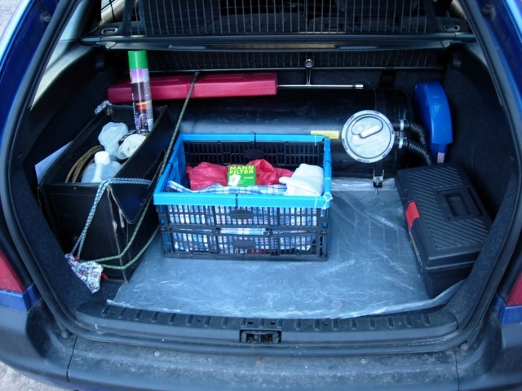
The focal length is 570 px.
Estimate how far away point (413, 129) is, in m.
1.835
